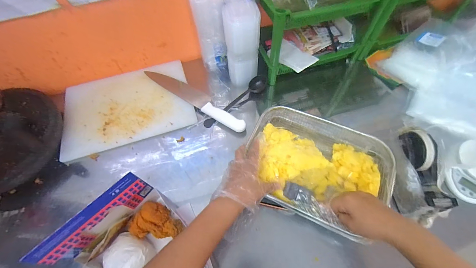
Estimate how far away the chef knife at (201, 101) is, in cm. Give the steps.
Edge pixels: (145, 70), (243, 131)
Real size across the view ≈ 32.1 cm
Apparent size = √((243 - 145)² + (131 - 70)²) = 115 px
Focal length ≈ 220 px
Distance from the camera = focal length × real size / apparent size = 220 × 32.1 / 115 = 61.4 cm
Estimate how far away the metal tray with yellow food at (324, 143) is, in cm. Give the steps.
Edge pixels: (249, 138), (389, 204)
Real size across the view ≈ 33.6 cm
Apparent size = √((389 - 249)² + (204 - 138)²) = 155 px
Distance from the camera = focal length × real size / apparent size = 220 × 33.6 / 155 = 47.7 cm
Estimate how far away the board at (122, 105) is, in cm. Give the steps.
Edge pixels: (64, 108), (200, 74)
Real size across the view ≈ 38.9 cm
Apparent size = √((200 - 64)² + (108 - 74)²) = 140 px
Distance from the camera = focal length × real size / apparent size = 220 × 38.9 / 140 = 61.1 cm
